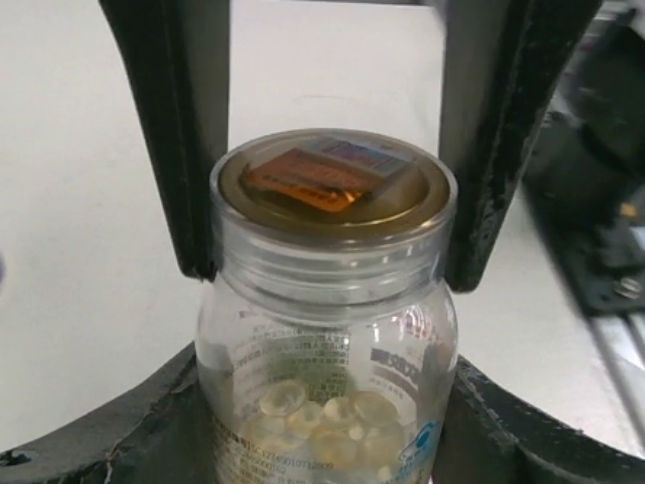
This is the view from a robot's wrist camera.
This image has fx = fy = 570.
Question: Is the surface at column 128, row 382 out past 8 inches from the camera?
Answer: yep

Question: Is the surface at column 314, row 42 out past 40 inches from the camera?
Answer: nope

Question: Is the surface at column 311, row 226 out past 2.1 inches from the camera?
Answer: yep

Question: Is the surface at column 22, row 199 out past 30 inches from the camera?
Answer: nope

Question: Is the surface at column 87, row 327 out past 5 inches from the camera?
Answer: yep

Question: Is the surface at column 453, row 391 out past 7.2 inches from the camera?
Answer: nope

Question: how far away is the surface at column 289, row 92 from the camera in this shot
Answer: about 18.5 inches

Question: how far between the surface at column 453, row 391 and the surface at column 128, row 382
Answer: about 9.6 inches

